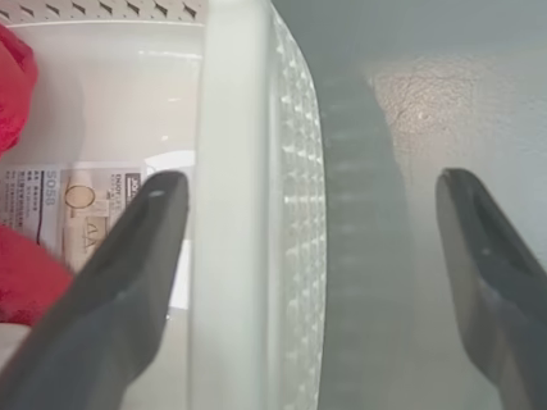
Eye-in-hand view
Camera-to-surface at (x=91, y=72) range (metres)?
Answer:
0.262
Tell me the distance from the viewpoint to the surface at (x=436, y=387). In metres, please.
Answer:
0.229
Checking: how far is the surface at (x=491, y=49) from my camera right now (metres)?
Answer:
0.224
